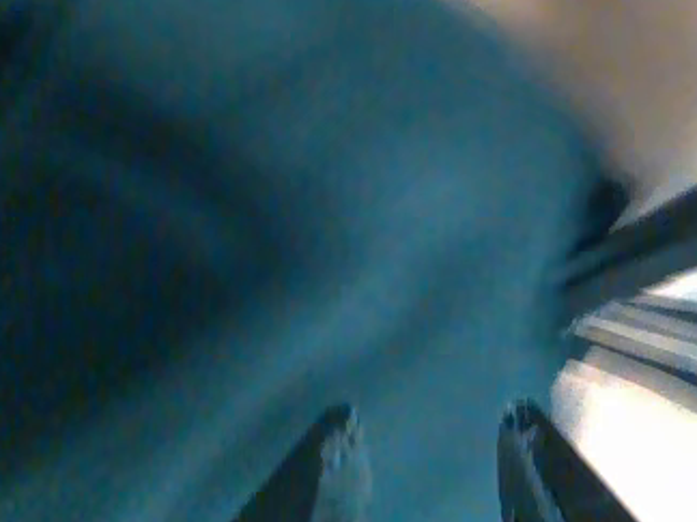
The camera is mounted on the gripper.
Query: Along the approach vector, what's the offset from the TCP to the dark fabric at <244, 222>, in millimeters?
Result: It's 96 millimeters.
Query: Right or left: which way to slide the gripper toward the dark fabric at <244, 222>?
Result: Hmm, left.
